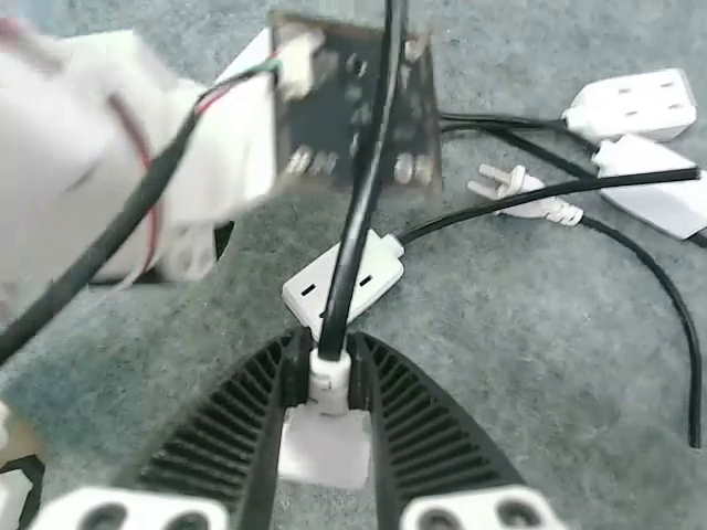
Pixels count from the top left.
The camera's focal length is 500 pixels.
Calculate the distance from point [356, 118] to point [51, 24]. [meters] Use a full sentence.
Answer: Going straight from point [356, 118] to point [51, 24] covers 0.240 meters.
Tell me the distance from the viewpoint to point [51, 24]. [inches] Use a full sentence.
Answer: In camera coordinates, point [51, 24] has a depth of 10.2 inches.
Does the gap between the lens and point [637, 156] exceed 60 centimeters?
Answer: No.
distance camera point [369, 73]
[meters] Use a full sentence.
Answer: Seen from the camera, point [369, 73] lies at a depth of 0.112 meters.
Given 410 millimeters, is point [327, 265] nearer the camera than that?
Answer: Yes.
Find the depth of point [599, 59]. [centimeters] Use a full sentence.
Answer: Point [599, 59] lies at roughly 26.5 centimeters from the camera.
